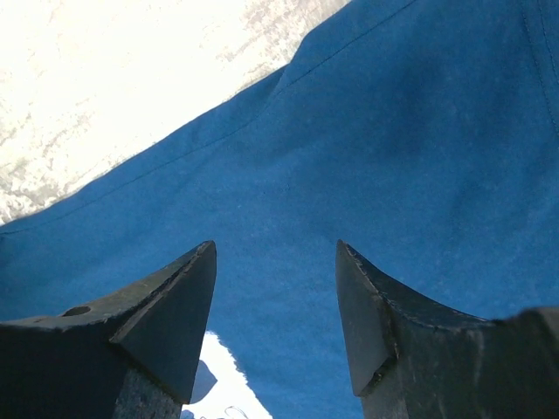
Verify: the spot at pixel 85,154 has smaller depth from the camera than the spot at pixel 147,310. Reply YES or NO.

NO

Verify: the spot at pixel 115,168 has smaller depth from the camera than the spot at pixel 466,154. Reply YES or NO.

NO

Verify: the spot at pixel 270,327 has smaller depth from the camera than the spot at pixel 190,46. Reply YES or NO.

NO

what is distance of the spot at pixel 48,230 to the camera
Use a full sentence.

The picture puts the spot at pixel 48,230 at a depth of 0.241 m.

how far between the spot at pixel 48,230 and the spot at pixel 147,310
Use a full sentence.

The Euclidean distance from the spot at pixel 48,230 to the spot at pixel 147,310 measures 0.212 m.

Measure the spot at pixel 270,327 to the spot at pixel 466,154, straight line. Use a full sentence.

The 3D distance between the spot at pixel 270,327 and the spot at pixel 466,154 comes to 0.169 m.

